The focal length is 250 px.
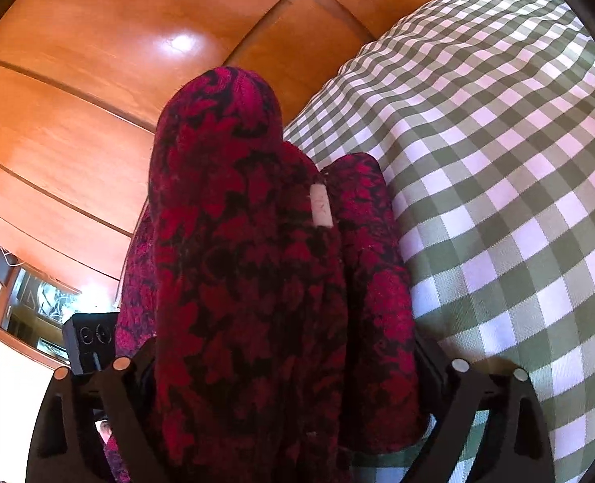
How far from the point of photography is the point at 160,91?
39.5cm

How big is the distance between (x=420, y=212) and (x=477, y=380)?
9.6 centimetres

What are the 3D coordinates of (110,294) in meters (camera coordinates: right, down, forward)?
(-0.916, 0.250, 0.964)

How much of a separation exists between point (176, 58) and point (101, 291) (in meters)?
1.123

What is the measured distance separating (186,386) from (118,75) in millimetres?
590

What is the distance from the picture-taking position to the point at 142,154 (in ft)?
1.635

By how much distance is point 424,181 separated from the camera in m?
0.136

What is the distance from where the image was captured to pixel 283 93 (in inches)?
17.53

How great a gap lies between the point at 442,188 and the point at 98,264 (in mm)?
1115

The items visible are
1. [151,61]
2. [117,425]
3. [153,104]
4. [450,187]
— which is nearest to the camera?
[117,425]

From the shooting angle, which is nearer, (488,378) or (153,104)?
(488,378)

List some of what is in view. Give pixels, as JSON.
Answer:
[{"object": "checked cover", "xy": [490, 180]}, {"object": "white label", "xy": [321, 205]}, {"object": "framed glass panel", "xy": [33, 308]}, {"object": "black block", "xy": [89, 340]}]

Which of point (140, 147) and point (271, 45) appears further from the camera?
point (140, 147)

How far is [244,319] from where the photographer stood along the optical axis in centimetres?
6.4

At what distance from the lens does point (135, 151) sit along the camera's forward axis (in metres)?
0.487

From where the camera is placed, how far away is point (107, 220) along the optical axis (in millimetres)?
628

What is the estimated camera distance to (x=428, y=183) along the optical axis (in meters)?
0.133

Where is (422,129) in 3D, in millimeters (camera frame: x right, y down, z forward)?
(90, -82, 153)
